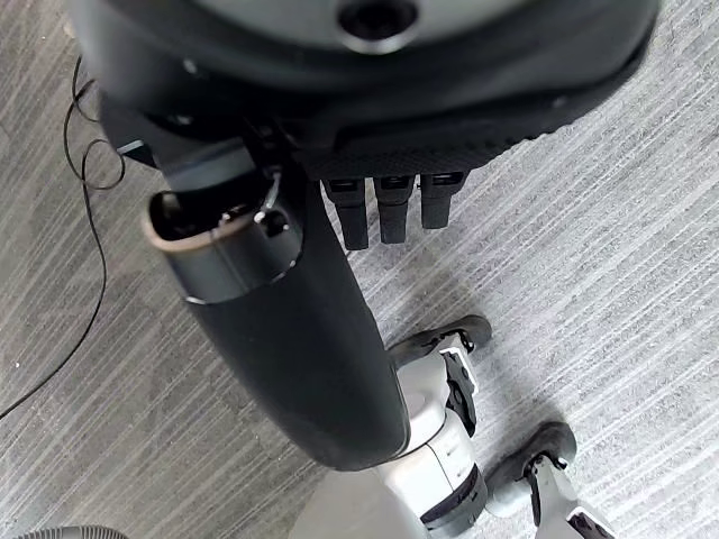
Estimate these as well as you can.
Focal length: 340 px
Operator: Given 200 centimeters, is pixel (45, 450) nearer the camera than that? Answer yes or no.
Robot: Yes.
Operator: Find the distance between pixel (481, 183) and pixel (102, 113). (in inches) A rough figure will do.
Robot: ~22 inches.
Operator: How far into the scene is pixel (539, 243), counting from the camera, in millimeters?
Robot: ~547 millimeters.
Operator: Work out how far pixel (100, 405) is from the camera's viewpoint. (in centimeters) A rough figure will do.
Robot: ~79 centimeters.
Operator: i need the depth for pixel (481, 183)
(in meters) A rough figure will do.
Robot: ~0.55 meters.
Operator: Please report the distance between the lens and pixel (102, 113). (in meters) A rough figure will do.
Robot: ~0.06 meters.
